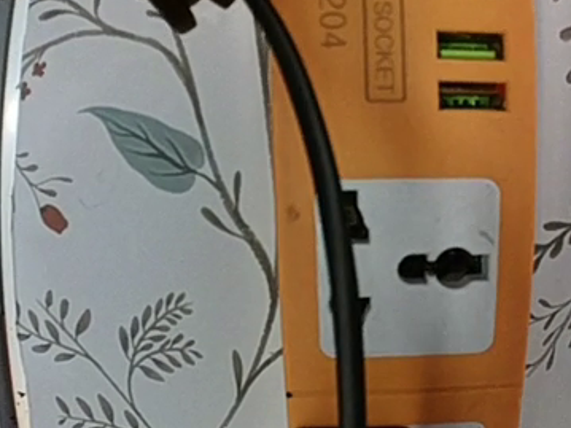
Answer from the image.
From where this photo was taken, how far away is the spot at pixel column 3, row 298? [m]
About 0.154 metres.
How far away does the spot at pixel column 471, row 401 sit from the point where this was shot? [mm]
About 102 millimetres.
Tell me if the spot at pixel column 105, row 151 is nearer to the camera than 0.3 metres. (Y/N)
Y.
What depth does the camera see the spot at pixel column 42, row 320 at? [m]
About 0.136 metres.
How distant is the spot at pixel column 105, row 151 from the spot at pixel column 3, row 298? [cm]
About 6.5 centimetres.
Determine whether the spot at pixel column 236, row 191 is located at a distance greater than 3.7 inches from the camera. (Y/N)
Y.
